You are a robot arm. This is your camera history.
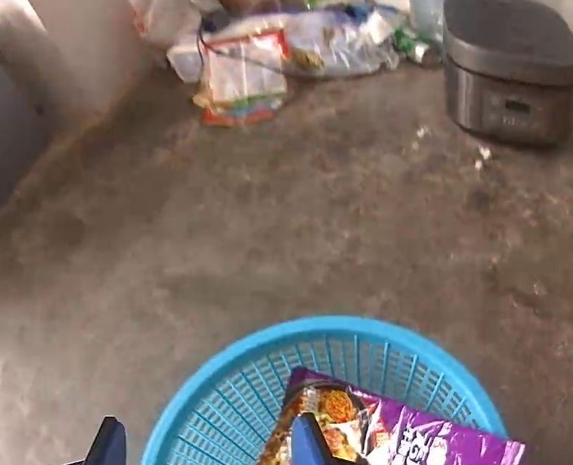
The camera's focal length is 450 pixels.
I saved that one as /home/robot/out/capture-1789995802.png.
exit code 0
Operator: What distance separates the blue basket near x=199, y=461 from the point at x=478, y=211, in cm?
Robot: 53.4 cm
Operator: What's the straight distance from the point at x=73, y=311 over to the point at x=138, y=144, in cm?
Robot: 43.7 cm
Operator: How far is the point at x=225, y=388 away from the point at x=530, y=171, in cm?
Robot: 62.1 cm
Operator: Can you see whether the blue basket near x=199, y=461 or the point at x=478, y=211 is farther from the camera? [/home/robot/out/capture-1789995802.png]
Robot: The point at x=478, y=211
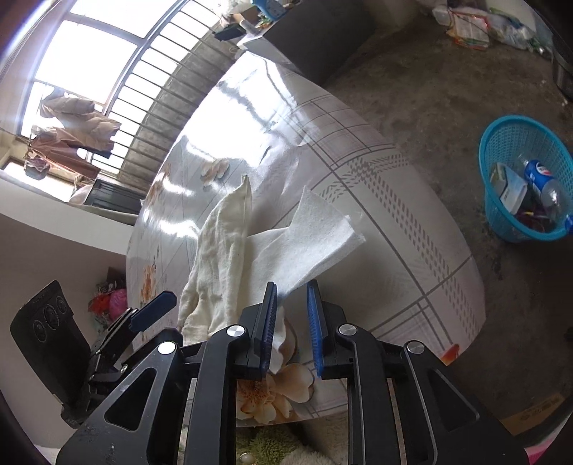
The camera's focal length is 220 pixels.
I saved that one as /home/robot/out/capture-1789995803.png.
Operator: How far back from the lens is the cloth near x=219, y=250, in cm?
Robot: 17.3 cm
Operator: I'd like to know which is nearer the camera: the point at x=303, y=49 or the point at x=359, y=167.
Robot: The point at x=359, y=167
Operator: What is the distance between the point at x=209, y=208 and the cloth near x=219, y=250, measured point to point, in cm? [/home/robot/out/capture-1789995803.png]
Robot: 7.7 cm
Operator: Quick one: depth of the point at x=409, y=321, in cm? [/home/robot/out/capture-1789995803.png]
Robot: 8.6 cm
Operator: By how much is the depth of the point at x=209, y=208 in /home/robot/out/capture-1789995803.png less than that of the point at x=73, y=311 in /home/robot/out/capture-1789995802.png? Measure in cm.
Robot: 43.4 cm
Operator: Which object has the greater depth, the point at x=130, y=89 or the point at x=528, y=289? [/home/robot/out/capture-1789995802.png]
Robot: The point at x=130, y=89
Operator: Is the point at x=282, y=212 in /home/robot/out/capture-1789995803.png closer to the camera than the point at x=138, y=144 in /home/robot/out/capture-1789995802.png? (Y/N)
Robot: Y
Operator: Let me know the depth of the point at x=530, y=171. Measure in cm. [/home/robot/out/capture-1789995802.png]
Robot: 67.7 cm
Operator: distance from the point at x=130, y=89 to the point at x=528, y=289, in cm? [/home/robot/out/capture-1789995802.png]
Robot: 108.8 cm
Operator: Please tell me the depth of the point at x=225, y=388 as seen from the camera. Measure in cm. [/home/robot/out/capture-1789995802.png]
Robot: 36.1 cm
